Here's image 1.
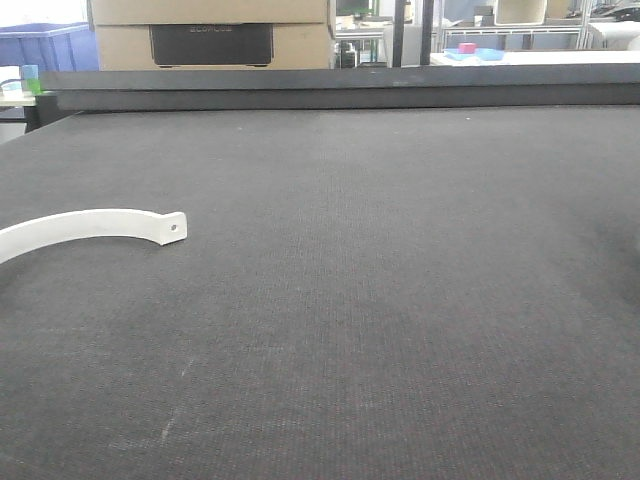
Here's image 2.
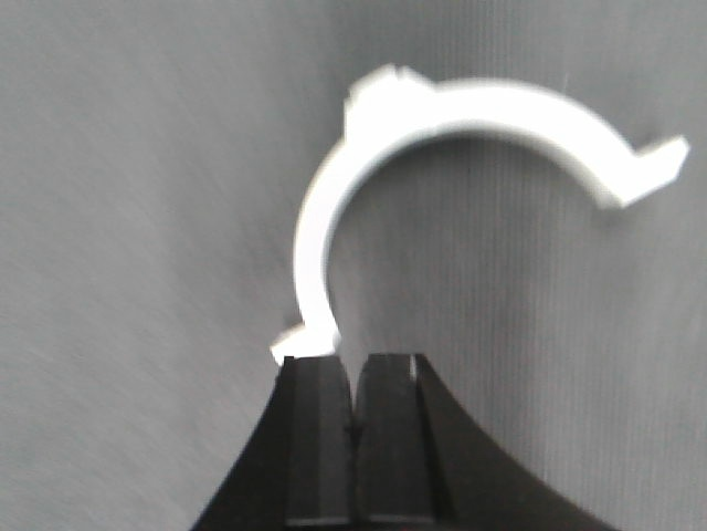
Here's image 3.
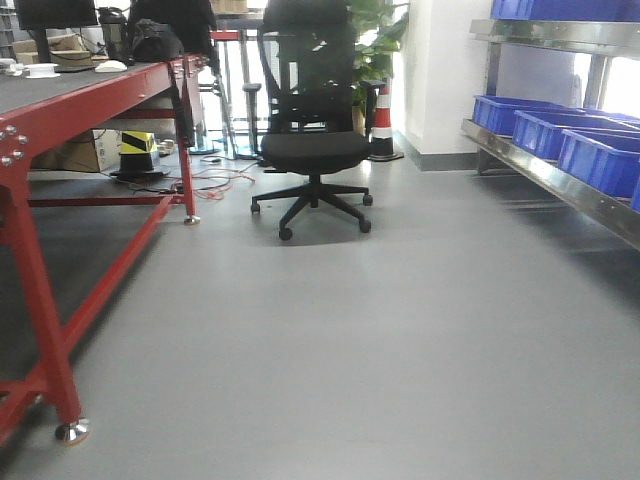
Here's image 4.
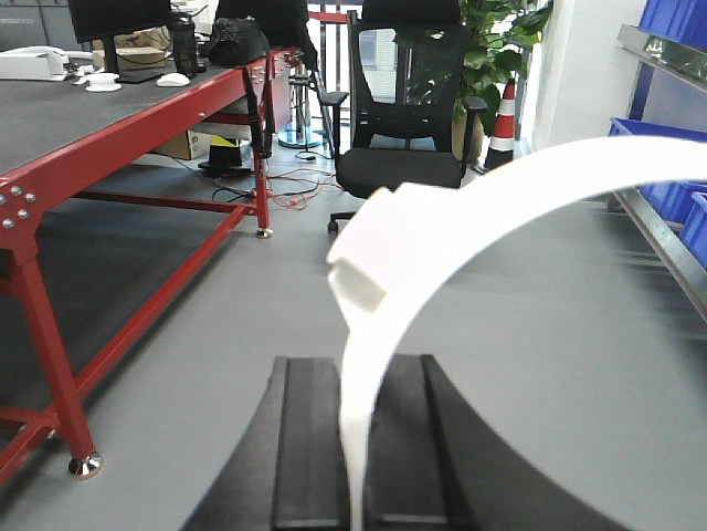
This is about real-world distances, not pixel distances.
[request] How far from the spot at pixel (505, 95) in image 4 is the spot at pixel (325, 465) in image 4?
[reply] About 3075 millimeters, straight-line.
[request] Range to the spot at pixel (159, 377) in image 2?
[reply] The spot at pixel (159, 377) in image 2 sits about 207 millimeters away.
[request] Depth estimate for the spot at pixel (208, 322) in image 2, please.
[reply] About 204 millimeters.
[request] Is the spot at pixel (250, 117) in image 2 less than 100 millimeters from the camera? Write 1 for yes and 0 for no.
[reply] 0
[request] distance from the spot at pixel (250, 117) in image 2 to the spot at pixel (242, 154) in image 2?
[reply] The distance is about 13 millimeters.
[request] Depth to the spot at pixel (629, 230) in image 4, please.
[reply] Approximately 2501 millimeters.
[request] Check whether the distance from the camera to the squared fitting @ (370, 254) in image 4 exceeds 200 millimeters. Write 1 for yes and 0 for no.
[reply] 0
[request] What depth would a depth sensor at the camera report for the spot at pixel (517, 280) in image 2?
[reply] The spot at pixel (517, 280) in image 2 sits about 198 millimeters away.
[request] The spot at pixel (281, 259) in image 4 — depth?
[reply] 2277 millimeters from the camera.
